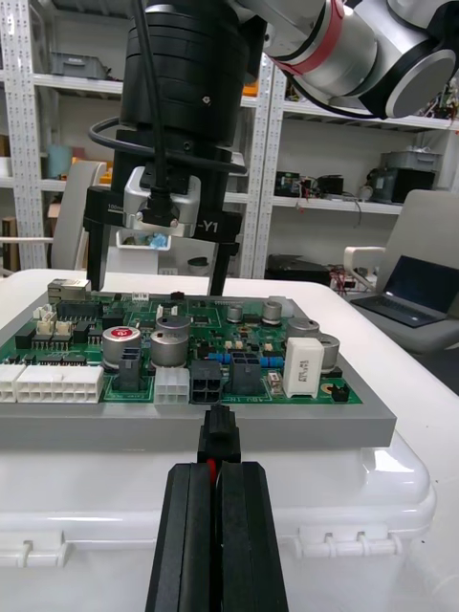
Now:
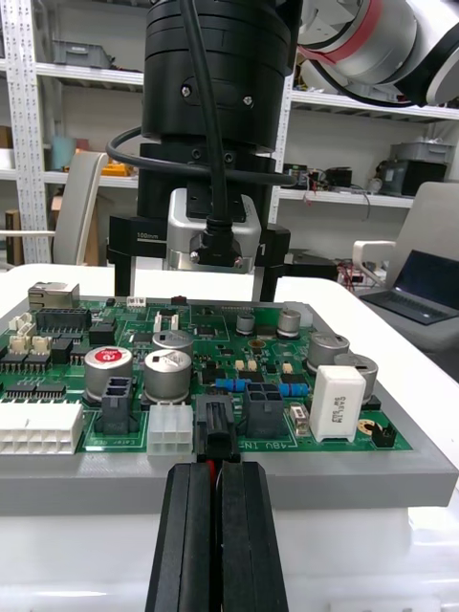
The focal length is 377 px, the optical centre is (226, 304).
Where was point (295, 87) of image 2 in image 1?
[286, 98]
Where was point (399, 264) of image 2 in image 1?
[389, 269]
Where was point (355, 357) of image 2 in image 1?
[322, 335]
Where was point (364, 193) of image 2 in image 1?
[356, 200]
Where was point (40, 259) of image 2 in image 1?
[36, 266]
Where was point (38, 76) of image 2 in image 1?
[36, 86]
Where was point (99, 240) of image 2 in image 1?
hidden
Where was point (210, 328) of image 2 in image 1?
[205, 317]
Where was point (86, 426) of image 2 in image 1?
[105, 385]
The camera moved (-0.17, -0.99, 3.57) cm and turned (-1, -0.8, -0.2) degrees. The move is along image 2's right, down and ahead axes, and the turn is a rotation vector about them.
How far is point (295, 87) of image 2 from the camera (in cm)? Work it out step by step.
Match in image 1: (286, 98)
Lens distortion: small
Without the rotation = (286, 98) rotated by (1, 0.8, 0.2) degrees = (293, 89)
Shift in x = 293 - 295 = -2 px, too small to triangulate
Estimated depth ≈ 229.5 cm
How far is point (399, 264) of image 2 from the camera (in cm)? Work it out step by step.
Match in image 1: (389, 269)
Lens distortion: small
Without the rotation = (389, 269) rotated by (1, 0.8, 0.2) degrees = (396, 263)
Shift in x = 396 - 399 = -3 px, too small to triangulate
Estimated depth ≈ 168.3 cm
